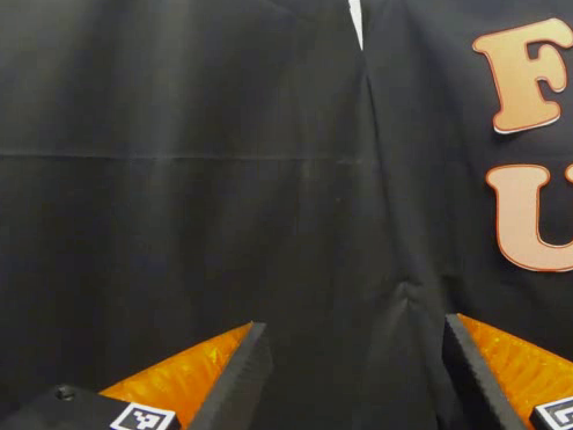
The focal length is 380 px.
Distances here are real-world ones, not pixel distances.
> What's the spatial distance between pixel (377,259) and pixel (50,257)?
About 31.5 in.
> If I drew a straight line from pixel (286,402) to pixel (71,298), how long would it be?
About 19.4 in.
> Give the range difference of pixel (286,402) relative to pixel (71,298).
About 11.4 in.
> How far into the scene is pixel (75,177), counting from the camera?
About 15.5 in.
> What depth does the camera see pixel (377,259) at?
About 38.4 in.
> Calculate the distance from pixel (37,130) to pixel (75,177).
About 3.1 in.
